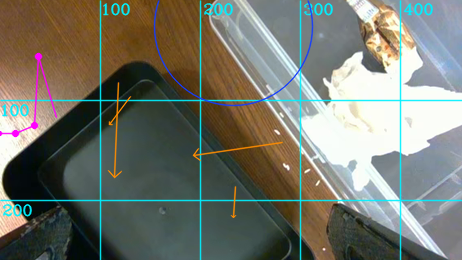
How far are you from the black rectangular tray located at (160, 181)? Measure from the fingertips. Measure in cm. 20.5cm.
